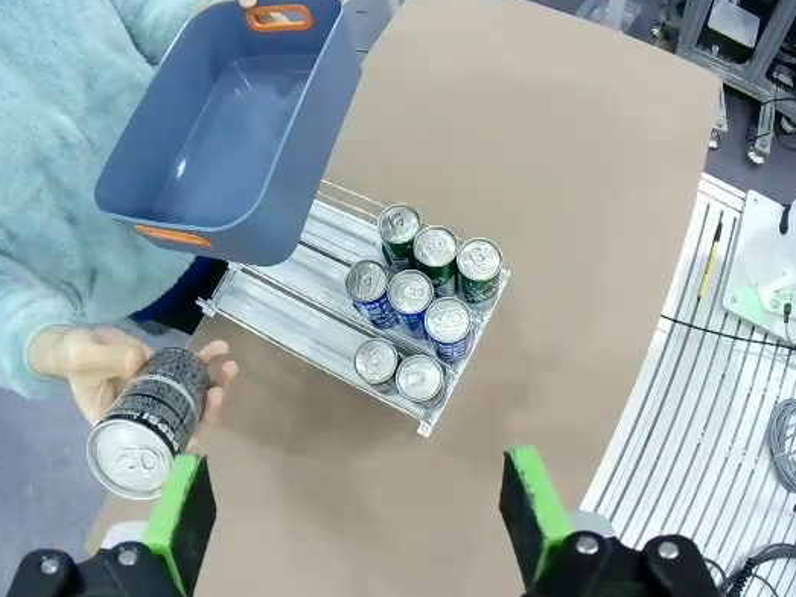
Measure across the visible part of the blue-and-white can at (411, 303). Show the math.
Physical size ≈ 4.2 cm
Edges: (389, 299), (427, 306)
Apparent size = √((427 - 389)² + (306 - 299)²) = 39 px
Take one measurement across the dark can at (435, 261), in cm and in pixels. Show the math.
Physical size ≈ 4.5 cm
Edges: (416, 261), (455, 261)
Apparent size = 455 - 416 = 39 px
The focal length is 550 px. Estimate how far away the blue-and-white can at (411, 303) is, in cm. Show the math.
Distance from the camera = focal length · physical size / apparent size = 550 · 4.2 / 39 = 59.2 cm
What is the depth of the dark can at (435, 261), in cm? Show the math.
Distance from the camera = focal length · physical size / apparent size = 550 · 4.5 / 39 = 63.5 cm
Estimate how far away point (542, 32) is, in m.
0.85
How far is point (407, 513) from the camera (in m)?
0.67
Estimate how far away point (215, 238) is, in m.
0.47
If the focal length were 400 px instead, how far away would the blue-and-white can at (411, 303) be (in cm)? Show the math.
Distance from the camera = focal length · physical size / apparent size = 400 · 4.2 / 39 = 43.1 cm
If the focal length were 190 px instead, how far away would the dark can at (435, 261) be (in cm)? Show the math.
Distance from the camera = focal length · physical size / apparent size = 190 · 4.5 / 39 = 21.9 cm
